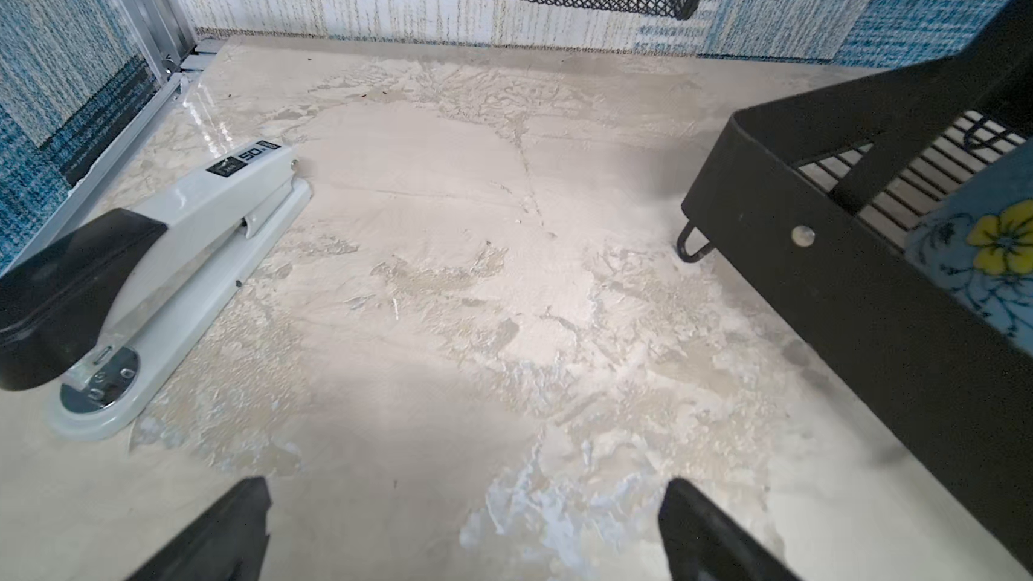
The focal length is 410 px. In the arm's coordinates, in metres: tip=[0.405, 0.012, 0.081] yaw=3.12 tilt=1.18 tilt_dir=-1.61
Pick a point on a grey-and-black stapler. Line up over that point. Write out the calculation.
Grey-and-black stapler: at (130, 269)
Going straight down, the gripper lands at: (459, 549)
Gap right in the picture: about -0.128 m
Gap up in the picture: about 0.078 m
Picture right, in the arm's axes = (cos(yaw), sin(yaw)) = (cos(3.12), sin(3.12)) = (-1.000, 0.022)
Picture up, in the arm's axes = (-sin(yaw), cos(yaw)) = (-0.022, -1.000)
Move = gap right * picture right + gap up * picture up = -0.128 * (-1.000, 0.022) + 0.078 * (-0.022, -1.000) = (0.126, -0.081) m
Goal = tip + move = (0.405, 0.012) + (0.126, -0.081) = (0.531, -0.069) m
Distance to move = sqrt(0.126^2 + (-0.081)^2) = 0.150 m
Lined up to begin with (within 0.02 m)? 0.150 >= 0.02, so no
